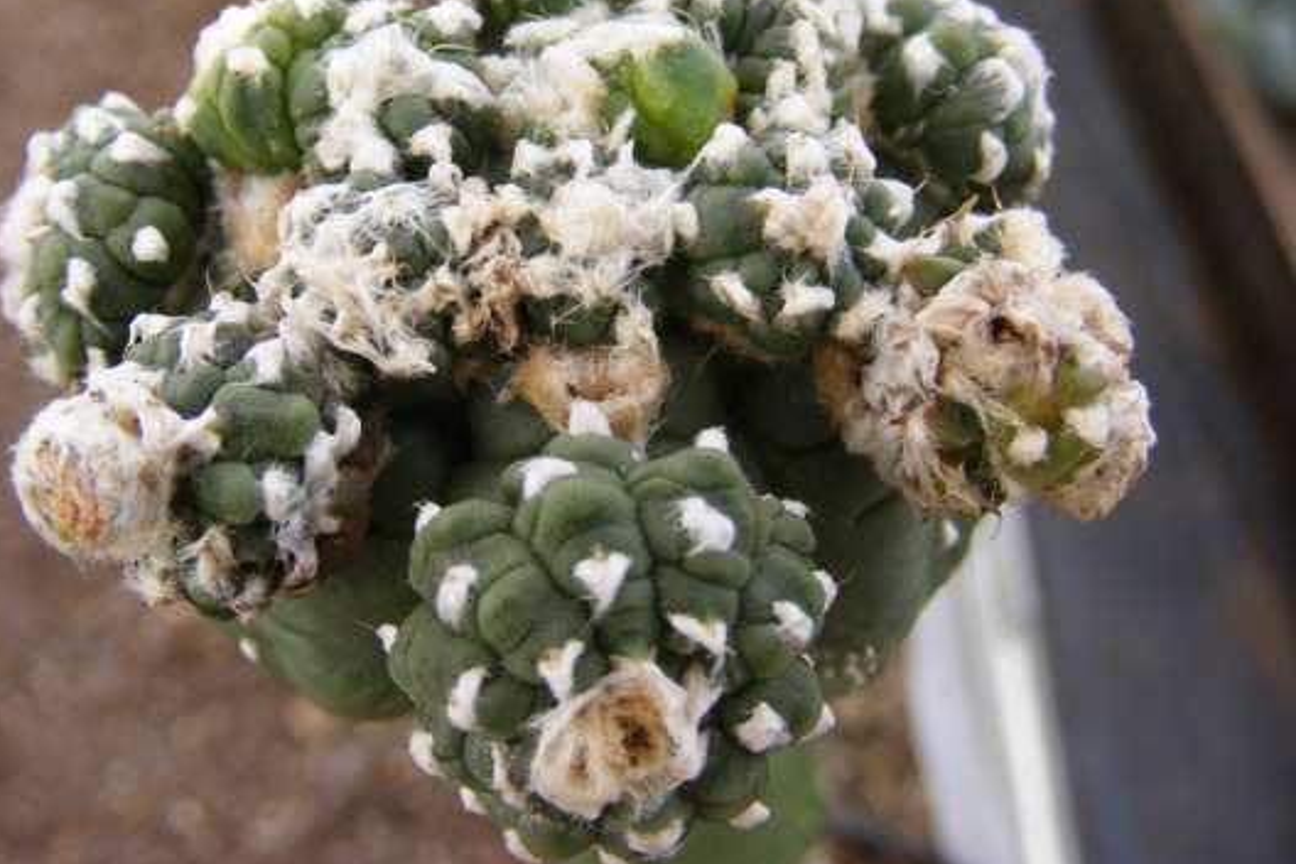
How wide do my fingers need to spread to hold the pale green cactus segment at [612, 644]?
2.8 cm
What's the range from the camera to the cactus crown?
13.6 cm
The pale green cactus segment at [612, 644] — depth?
12.1 cm
